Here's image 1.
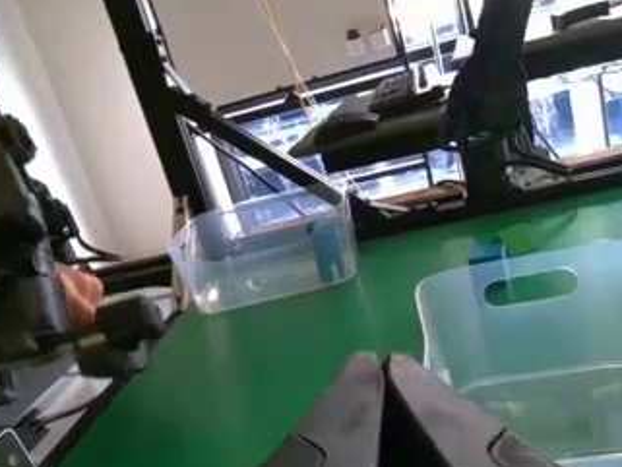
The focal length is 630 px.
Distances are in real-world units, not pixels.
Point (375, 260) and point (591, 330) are 33.0 cm apart.
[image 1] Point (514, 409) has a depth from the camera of 37.8 cm.
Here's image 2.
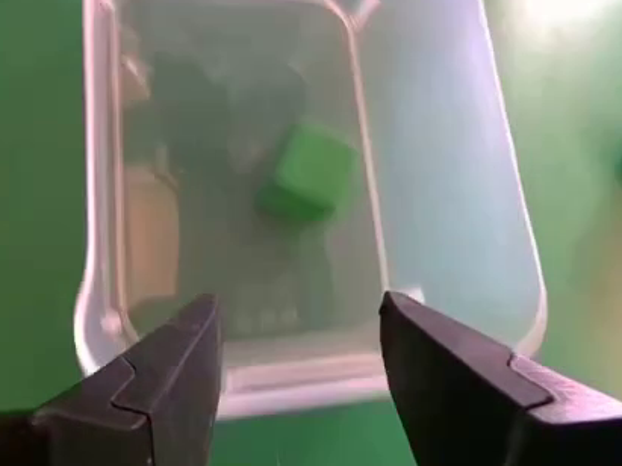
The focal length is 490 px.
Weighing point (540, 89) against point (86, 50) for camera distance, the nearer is point (86, 50).
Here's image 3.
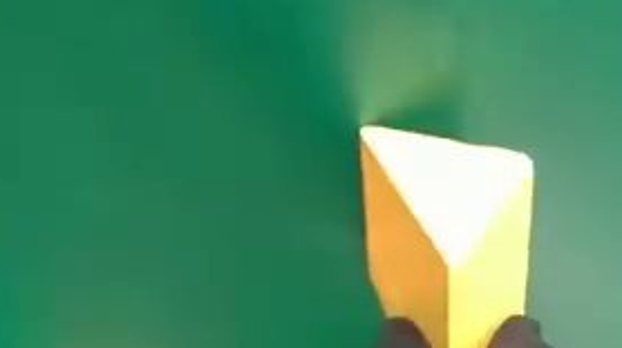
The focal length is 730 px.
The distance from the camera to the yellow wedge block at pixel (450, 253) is 9.6 cm.
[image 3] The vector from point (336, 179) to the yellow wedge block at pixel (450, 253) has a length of 3.3 cm.
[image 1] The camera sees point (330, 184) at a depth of 75.2 cm.
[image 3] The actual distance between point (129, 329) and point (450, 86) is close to 7.5 cm.
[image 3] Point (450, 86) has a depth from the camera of 11.5 cm.
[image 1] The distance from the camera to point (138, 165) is 346.1 cm.
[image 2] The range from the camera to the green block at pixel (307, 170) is 19.0 cm.
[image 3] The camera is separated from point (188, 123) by 11.6 cm.
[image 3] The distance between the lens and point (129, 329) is 13.9 cm.
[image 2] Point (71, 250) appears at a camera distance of 18.7 cm.
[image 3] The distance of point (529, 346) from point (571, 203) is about 4.8 cm.
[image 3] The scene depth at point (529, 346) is 8.9 cm.
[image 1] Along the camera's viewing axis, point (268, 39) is 319.3 cm out.
